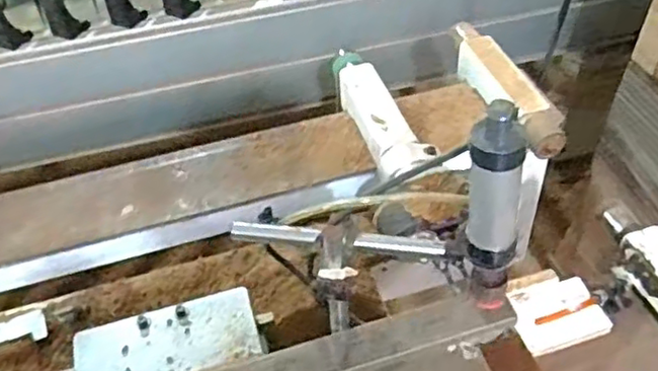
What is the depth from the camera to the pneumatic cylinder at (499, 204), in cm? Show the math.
Edges: (499, 98), (492, 287)
Physical size across the view ≈ 17.7 cm
Size in the image = √((499 − 492)² + (287 − 98)²) = 189 px
Focal length ≈ 670 px
Distance from the camera = focal length × physical size ÷ size in the image = 670 × 17.7 ÷ 189 = 62.7 cm
